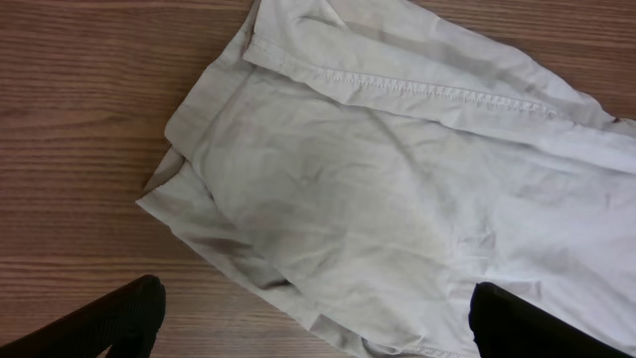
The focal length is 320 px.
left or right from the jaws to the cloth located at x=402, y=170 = right
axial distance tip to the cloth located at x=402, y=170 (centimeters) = 20
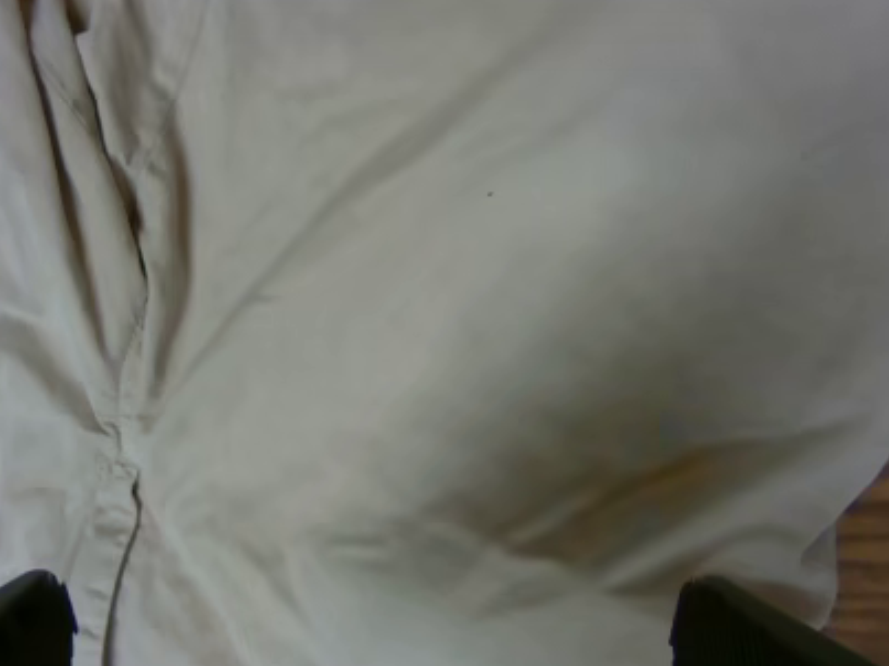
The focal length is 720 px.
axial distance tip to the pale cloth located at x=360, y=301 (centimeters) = 16
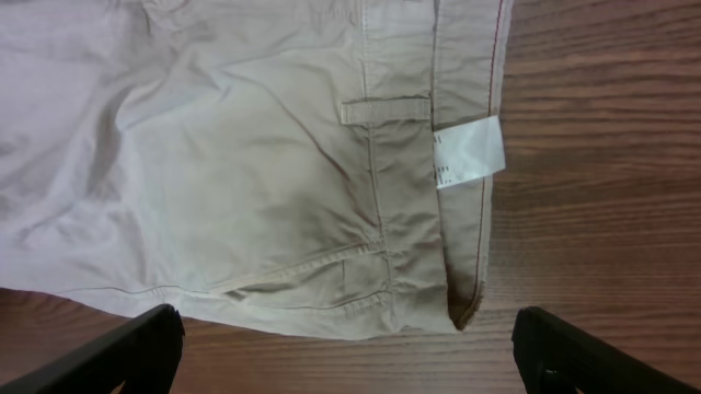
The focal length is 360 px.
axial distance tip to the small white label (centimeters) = 15
